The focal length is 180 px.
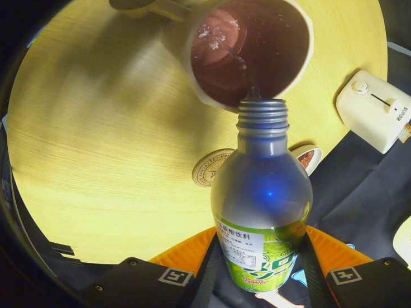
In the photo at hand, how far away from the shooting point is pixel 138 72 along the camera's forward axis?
7.55 inches

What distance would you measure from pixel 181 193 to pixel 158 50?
31.6 centimetres

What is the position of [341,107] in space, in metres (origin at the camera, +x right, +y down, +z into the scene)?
(0.285, -0.122, 0.303)

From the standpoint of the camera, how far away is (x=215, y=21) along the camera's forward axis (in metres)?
0.15

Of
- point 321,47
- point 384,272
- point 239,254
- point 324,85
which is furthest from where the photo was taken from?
point 324,85

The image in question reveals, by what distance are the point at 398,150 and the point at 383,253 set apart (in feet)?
1.49

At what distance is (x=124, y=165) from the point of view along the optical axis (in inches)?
11.31

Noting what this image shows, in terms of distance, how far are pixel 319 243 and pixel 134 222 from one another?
442mm

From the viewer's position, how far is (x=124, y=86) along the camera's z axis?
0.20 meters

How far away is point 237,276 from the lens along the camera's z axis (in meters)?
0.12

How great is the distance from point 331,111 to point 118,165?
463 millimetres

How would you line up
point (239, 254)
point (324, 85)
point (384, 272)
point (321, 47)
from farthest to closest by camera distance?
point (324, 85), point (321, 47), point (239, 254), point (384, 272)

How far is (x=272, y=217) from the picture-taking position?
8.3cm

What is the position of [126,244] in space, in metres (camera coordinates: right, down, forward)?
(-0.292, 0.334, 0.502)

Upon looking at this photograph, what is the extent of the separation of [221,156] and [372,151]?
543mm

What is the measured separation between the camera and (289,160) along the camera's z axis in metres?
0.09

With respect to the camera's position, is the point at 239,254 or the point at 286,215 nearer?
the point at 286,215

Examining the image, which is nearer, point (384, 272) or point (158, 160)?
point (384, 272)

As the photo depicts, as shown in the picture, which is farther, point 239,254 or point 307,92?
point 307,92

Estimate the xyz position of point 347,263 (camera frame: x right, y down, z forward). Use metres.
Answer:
(0.074, 0.075, 0.062)

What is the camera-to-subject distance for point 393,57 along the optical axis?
36.1cm

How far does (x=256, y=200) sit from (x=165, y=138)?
0.22m

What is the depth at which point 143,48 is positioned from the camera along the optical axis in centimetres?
17.1
